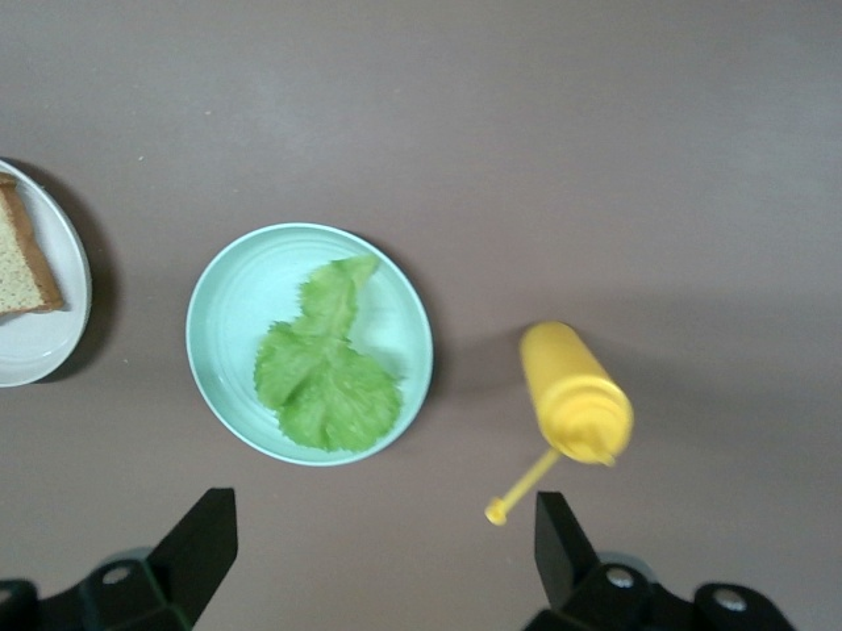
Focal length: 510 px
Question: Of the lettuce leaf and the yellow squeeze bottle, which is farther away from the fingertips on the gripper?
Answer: the lettuce leaf

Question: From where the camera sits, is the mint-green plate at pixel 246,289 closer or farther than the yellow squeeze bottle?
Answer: farther

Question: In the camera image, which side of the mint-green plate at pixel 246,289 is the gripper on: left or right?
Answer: right

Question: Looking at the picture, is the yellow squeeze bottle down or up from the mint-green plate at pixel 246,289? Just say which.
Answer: down

